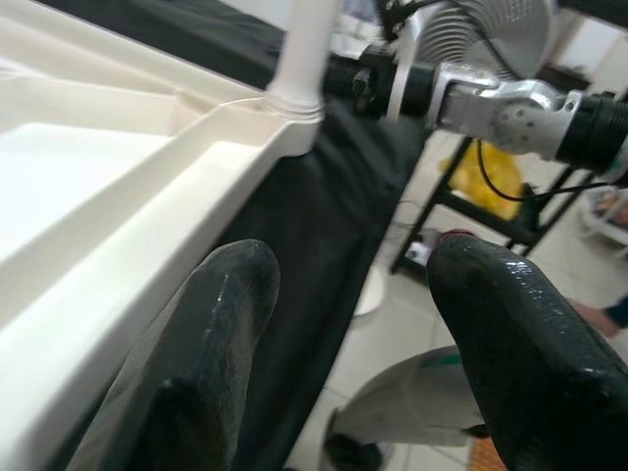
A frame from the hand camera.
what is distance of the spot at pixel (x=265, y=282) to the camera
9 cm
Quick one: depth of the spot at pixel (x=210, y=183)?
25 cm
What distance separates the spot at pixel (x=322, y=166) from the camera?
34 cm
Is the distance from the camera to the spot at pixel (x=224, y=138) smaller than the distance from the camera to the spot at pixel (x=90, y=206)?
nope
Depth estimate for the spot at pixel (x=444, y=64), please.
34 cm
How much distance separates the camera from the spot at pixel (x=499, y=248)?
8 cm
